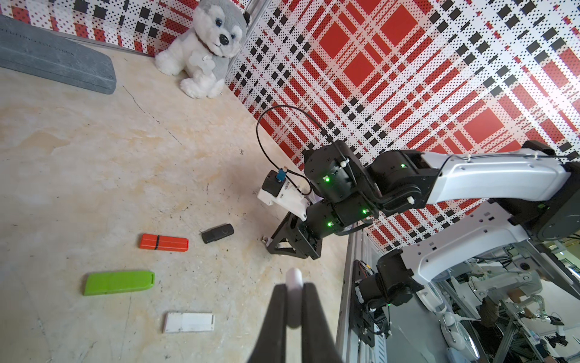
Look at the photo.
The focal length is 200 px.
How far is the surface at [156, 278] from me, looking through this camera (meters)?
About 0.249 m.
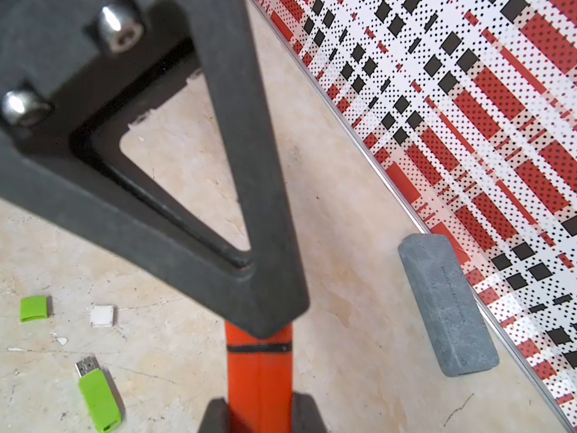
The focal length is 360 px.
How far is the green drive seen at [101, 402] from me, looking through this camera (meters)?
About 0.260 m.
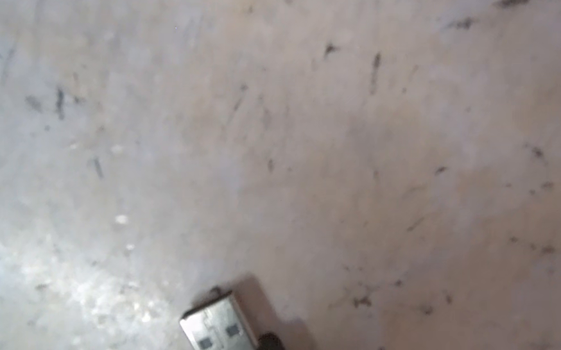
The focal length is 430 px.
How far is the surface at [294, 62] from me, looking through this camera (meters)?
About 0.082 m.
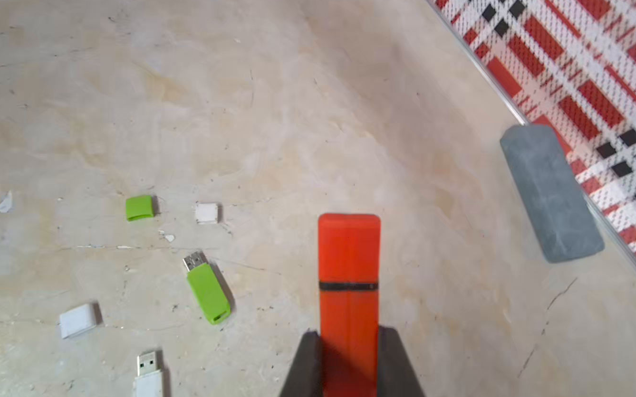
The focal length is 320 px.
How far is the green drive seen at [209, 293] from me, looking through this camera (meters)?
About 0.269 m.
